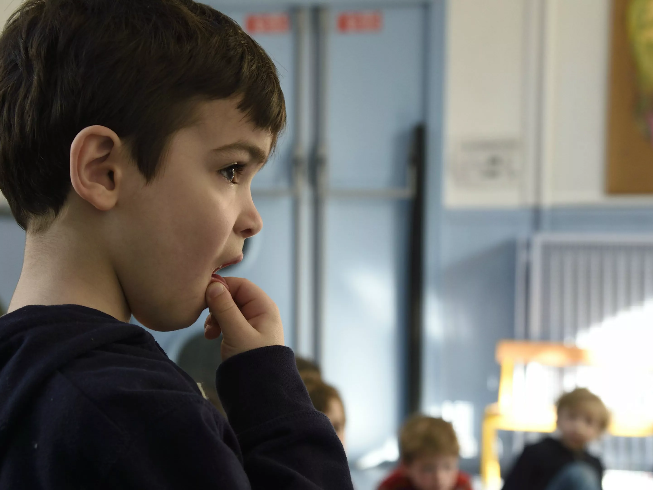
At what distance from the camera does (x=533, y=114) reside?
319cm

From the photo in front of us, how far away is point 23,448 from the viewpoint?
1.43 feet

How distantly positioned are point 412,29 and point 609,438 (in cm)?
203

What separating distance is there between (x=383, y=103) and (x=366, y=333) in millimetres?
1101

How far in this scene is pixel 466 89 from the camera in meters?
3.21

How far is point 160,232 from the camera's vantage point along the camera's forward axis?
543 millimetres

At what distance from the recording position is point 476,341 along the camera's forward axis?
3.23 m

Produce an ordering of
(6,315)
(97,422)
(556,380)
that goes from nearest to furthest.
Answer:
(97,422) < (6,315) < (556,380)

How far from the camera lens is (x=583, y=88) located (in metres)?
3.17

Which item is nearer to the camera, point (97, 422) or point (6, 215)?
point (97, 422)

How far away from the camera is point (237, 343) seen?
0.60m

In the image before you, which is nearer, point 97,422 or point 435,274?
point 97,422

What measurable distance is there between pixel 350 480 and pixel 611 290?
2.81 meters

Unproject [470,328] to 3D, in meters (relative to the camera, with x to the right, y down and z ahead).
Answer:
(0.66, 0.39, 3.24)

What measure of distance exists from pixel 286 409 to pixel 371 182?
282 centimetres

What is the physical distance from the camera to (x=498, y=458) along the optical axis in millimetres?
3193

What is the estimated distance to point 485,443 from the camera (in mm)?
2875

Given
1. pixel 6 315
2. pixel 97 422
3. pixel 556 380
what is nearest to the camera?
pixel 97 422

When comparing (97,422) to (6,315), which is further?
(6,315)

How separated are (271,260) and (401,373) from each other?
83 centimetres

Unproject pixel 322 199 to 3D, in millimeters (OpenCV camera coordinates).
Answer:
(-20, -217, 3331)

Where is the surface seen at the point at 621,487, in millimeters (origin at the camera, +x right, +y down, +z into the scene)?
(1215, 1001, 2933)

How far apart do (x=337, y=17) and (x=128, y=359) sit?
3.07 metres
